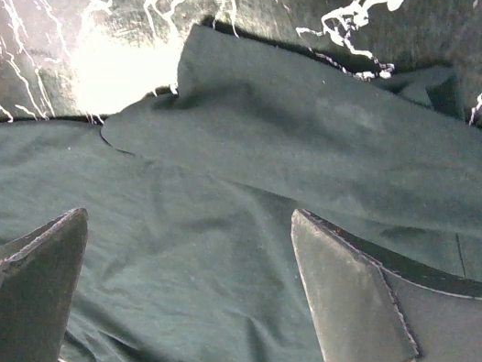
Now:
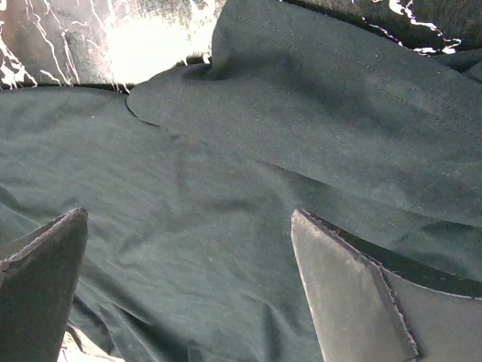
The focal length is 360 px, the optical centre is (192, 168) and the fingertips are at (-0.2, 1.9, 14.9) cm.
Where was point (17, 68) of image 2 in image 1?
out of view
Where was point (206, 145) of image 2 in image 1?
[179, 169]
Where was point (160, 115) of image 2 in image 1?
[134, 143]
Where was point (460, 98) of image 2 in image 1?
[398, 115]
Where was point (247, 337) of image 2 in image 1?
[234, 353]
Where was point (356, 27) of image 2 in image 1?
[305, 57]
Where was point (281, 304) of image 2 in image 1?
[263, 317]
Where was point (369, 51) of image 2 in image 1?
[318, 78]
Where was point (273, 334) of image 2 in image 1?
[258, 348]
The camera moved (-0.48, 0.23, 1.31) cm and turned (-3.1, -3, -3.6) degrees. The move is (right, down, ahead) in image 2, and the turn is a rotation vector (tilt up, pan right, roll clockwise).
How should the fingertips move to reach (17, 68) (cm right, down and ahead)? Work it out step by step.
Same point in image 1: out of view, so can't triangulate
Depth by eye ≈ 32.3 cm
Right of the camera ≈ -15.8 cm
Down from the camera ≈ -9.1 cm
From the fingertips = (right, down, depth) - fingertips = (-15.8, -9.1, 32.3) - (-0.2, 1.9, 14.9) = (-15.6, -11.0, 17.4) cm
Between the fingers? no
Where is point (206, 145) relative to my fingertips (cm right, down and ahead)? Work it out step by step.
Same point in image 1: (179, 169)
Lens distortion: small
With the camera's turn undone = (179, 169) rotated by (3.1, 3, 3.6) degrees = (198, 149)
Shift in x = 198 - 206 = -8 px, too small to triangulate
Depth by eye ≈ 25.7 cm
Right of the camera = (x - centre x) * depth / focal length = (206 - 192) * 25.7 / 360 = 1.0 cm
Down from the camera = (y - centre y) * depth / focal length = (145 - 168) * 25.7 / 360 = -1.6 cm
From the fingertips = (right, down, depth) - fingertips = (1.0, -1.6, 25.7) - (-0.2, 1.9, 14.9) = (1.2, -3.5, 10.8) cm
Between the fingers? no
